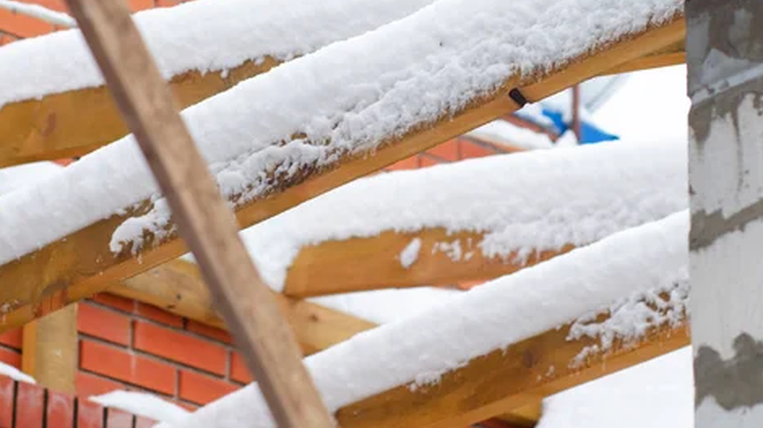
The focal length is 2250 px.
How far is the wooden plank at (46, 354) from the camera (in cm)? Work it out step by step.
Edge pixels: (65, 306), (65, 393)
Actual span ≈ 26.0 cm
Span in pixels = 393 - 306 = 87 px
Distance from the camera = focal length × actual span / span in pixels = 2250 × 26.0 / 87 = 672.4 cm
